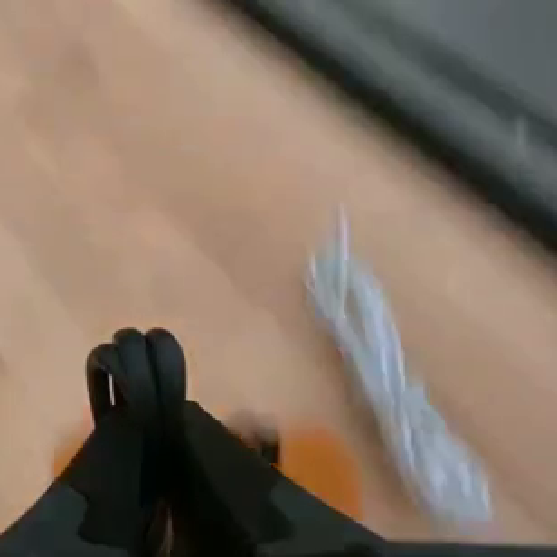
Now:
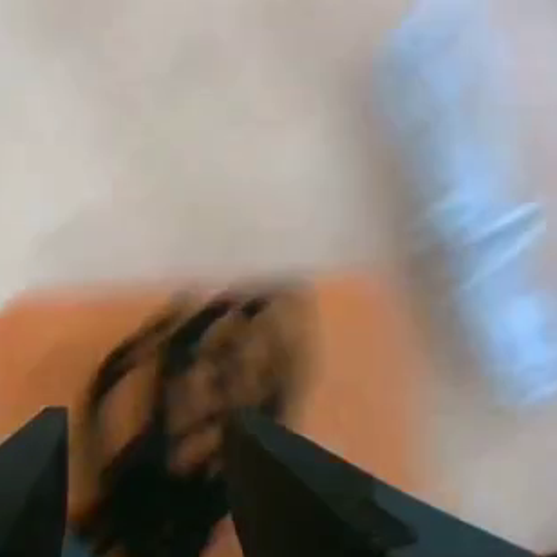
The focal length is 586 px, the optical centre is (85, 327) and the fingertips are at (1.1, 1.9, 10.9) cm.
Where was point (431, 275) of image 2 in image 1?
[375, 438]
